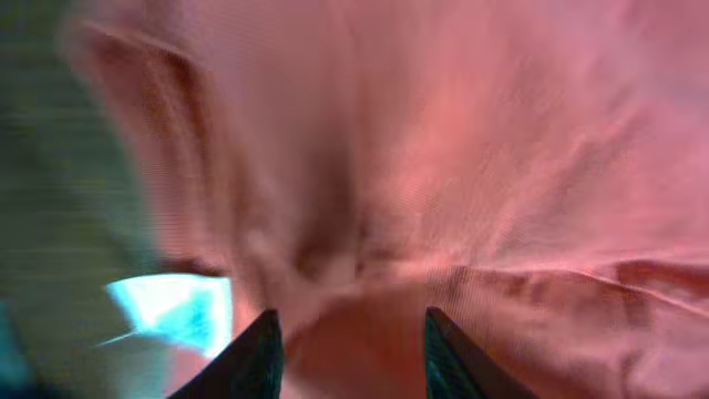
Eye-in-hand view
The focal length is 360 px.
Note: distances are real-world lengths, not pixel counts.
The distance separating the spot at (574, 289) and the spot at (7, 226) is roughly 20.7 cm.
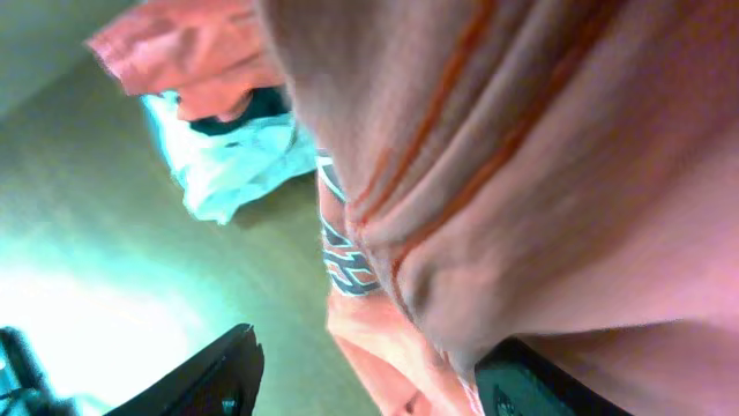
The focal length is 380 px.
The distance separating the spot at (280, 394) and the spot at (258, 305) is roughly 8.5 cm.
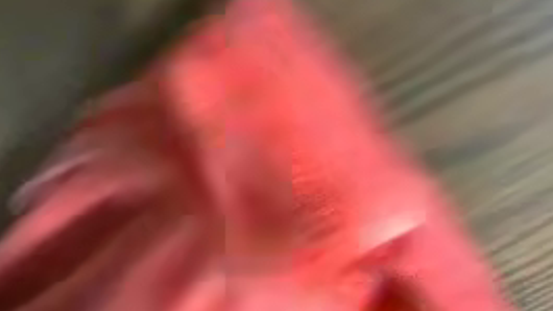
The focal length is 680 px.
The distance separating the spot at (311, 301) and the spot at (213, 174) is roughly 3.9 cm.
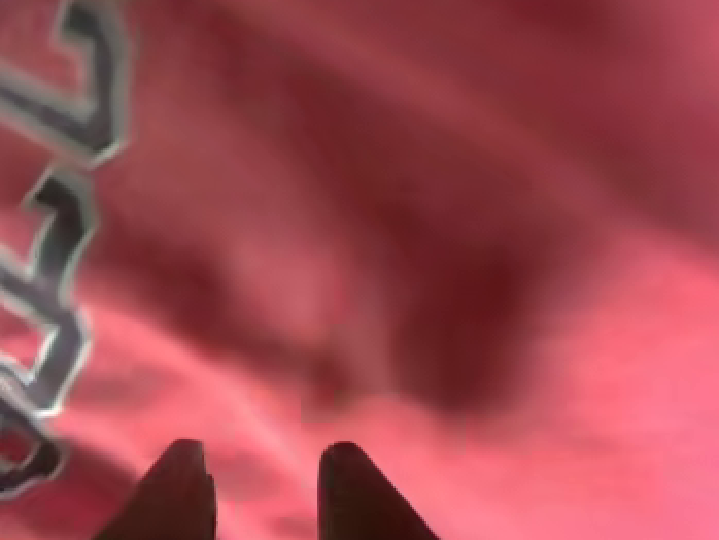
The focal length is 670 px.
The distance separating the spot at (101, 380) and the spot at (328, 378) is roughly 5.2 cm.
